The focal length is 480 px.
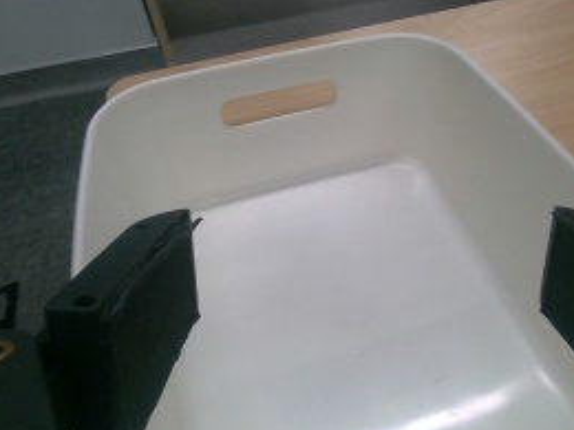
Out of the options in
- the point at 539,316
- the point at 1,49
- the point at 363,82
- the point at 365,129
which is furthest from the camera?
the point at 1,49

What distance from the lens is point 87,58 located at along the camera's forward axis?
147.1 cm

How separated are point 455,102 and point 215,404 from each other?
0.684 feet

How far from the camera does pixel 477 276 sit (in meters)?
0.272

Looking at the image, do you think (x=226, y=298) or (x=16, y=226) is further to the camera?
(x=16, y=226)

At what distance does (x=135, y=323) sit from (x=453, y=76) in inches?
9.52

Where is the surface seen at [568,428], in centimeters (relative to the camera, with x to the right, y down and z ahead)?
(13.2, 10.1, 21.5)

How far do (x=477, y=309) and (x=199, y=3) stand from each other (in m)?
1.791

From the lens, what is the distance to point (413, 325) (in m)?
0.257

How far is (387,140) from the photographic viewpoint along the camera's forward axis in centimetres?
32.4

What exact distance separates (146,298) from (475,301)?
228 millimetres

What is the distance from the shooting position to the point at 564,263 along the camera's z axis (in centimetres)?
8.9

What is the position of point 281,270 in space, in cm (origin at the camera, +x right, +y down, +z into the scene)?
(-0.3, 3.3, 28.8)

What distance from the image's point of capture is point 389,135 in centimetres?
32.2

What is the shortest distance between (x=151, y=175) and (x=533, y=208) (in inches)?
8.30

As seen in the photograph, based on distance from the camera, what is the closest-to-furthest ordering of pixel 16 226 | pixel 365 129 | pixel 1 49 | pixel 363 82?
pixel 363 82
pixel 365 129
pixel 16 226
pixel 1 49

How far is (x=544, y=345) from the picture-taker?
23.9 cm

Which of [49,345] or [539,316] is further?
[539,316]

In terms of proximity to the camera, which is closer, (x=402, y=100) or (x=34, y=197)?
(x=402, y=100)

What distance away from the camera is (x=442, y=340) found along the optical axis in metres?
0.250

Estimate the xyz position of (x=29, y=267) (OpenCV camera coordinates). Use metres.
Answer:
(-0.554, 0.114, 1.075)

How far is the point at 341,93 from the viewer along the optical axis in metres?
0.291

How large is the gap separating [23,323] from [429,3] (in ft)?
5.185
